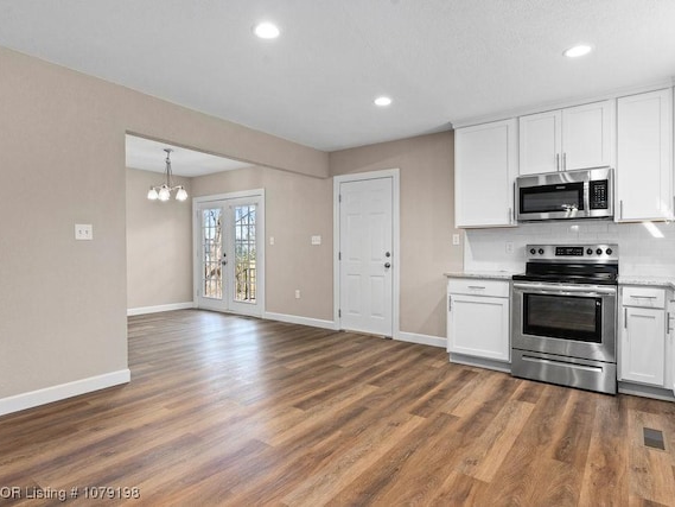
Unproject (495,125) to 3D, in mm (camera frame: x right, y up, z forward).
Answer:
(1556, 1264, 4028)

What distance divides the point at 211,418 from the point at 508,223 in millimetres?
3139

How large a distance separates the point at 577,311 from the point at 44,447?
12.8 ft

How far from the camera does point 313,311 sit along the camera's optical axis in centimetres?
600

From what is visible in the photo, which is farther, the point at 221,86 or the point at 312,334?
the point at 312,334

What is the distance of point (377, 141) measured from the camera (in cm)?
520

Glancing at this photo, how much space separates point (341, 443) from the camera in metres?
2.41

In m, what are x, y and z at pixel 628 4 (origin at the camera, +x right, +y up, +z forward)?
(1.61, 1.38, 2.27)

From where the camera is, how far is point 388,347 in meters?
4.73

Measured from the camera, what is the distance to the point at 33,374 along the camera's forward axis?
2.91 meters

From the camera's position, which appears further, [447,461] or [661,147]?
[661,147]

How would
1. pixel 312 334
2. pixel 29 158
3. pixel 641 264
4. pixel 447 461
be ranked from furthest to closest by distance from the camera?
pixel 312 334 > pixel 641 264 > pixel 29 158 > pixel 447 461

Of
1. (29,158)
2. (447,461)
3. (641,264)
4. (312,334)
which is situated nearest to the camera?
(447,461)

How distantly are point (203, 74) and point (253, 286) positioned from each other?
4.36 m

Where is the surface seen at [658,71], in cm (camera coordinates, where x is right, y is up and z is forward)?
(244, 138, 312)

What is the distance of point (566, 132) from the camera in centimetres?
367

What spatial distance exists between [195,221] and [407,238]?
15.6 ft

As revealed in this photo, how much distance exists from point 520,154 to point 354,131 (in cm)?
182

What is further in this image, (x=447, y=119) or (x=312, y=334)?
(x=312, y=334)

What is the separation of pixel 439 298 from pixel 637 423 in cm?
229

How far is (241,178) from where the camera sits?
711 cm

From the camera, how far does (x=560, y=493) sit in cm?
194

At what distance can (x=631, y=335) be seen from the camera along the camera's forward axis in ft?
10.5
